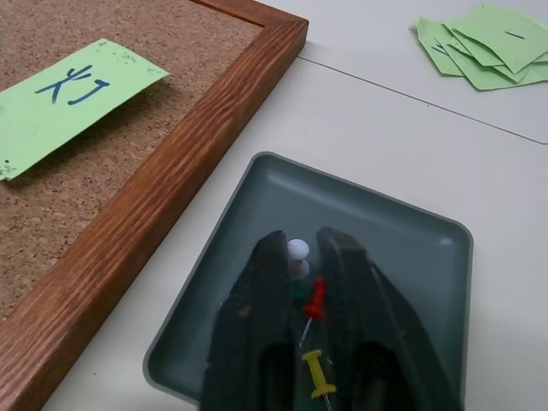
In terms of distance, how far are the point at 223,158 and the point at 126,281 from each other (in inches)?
2.49

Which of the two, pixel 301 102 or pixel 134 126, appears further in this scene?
pixel 301 102

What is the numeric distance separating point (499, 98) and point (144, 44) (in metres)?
0.20

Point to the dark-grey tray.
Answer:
[385, 257]

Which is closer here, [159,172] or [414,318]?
[414,318]

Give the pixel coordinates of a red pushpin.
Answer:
[317,300]

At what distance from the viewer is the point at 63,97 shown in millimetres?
137

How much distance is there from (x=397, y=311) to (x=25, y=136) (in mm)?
139

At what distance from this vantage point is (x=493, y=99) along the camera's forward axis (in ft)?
0.64

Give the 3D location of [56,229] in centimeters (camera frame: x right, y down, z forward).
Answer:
(-6.9, 0.8, 10.9)

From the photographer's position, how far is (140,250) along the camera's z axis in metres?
0.11

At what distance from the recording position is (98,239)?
0.11 metres

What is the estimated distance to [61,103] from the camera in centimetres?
13.5

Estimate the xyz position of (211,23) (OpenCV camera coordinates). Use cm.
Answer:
(-3.1, -9.7, 17.9)

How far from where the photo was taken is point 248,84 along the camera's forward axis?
153mm

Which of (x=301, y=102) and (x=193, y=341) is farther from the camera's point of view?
(x=301, y=102)

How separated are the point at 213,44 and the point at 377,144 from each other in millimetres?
95

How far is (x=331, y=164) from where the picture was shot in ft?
0.50

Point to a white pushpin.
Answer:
(298, 250)

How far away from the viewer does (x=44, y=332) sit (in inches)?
3.59
